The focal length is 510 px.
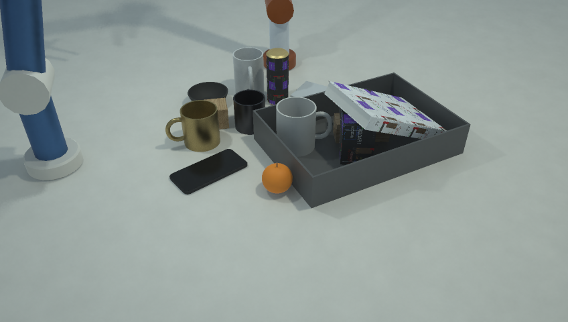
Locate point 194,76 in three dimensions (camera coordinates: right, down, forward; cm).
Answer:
(-24.4, -23.1, 139.0)

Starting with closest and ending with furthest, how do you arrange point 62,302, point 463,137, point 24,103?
1. point 62,302
2. point 24,103
3. point 463,137

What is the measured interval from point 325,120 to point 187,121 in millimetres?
331

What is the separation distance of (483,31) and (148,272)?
1303 millimetres

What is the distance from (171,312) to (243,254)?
15.7 cm

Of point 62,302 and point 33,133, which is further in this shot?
point 33,133

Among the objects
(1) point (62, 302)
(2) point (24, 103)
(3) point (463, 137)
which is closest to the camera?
(1) point (62, 302)

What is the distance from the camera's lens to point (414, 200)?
985 mm

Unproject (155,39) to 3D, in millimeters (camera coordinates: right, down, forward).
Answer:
(-400, -375, 1579)

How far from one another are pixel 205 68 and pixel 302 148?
0.488 meters

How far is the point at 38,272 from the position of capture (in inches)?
33.34

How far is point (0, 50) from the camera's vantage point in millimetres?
1520

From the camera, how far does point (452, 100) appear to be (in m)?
1.283

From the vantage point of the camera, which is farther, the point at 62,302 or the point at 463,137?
the point at 463,137

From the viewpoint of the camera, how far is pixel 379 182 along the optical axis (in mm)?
1025

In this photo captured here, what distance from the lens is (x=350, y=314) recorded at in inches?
30.66

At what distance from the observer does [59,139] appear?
1.025m

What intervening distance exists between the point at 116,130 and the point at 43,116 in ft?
0.711

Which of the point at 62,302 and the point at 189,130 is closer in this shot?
the point at 62,302

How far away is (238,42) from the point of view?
5.125 feet

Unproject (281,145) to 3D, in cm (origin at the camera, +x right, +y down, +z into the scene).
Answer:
(-0.5, -3.0, 101.4)

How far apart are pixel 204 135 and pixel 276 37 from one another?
0.417 metres

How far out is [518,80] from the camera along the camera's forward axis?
1.366 metres
